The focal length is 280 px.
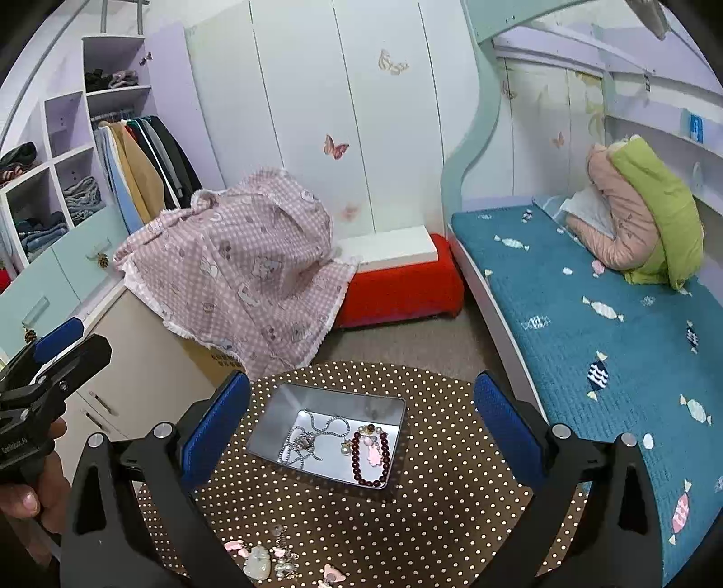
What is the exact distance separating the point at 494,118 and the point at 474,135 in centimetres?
14.6

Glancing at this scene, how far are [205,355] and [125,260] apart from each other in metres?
0.519

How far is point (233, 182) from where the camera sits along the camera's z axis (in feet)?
4.247

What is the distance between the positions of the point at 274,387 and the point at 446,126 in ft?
4.355

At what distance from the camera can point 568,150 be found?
109.6 cm

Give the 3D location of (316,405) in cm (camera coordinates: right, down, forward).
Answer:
(-5.3, 13.2, 31.2)

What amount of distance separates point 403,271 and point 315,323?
0.444 meters

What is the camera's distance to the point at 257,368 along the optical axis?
34.37 inches

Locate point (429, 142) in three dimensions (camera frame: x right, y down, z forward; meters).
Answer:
(0.335, -0.742, 1.188)

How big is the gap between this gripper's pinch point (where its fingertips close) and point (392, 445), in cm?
19.6

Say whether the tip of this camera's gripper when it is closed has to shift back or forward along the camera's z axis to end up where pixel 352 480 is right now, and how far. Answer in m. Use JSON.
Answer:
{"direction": "forward", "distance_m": 0.120}

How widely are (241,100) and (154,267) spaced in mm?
922

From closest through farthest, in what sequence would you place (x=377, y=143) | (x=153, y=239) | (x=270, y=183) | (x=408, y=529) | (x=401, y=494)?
(x=408, y=529), (x=401, y=494), (x=153, y=239), (x=270, y=183), (x=377, y=143)

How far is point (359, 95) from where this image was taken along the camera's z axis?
3.480ft

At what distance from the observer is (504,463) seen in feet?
0.739

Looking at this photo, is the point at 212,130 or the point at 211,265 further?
the point at 212,130

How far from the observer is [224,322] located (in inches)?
32.87

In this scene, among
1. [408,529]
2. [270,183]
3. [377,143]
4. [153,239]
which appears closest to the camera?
[408,529]

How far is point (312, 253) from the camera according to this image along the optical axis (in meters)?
1.139

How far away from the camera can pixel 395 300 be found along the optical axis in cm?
129.8

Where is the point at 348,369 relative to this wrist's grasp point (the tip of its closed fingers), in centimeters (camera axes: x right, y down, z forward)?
(-1.9, 6.7, 25.1)

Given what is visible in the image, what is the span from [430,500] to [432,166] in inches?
54.14

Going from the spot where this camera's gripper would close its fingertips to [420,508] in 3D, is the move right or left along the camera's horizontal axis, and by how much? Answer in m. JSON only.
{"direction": "right", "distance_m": 0.057}

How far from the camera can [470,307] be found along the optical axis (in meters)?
1.423

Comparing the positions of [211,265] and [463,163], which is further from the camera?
[463,163]

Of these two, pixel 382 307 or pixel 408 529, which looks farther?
pixel 382 307

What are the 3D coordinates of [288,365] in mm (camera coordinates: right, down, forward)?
(-260, 254, 953)
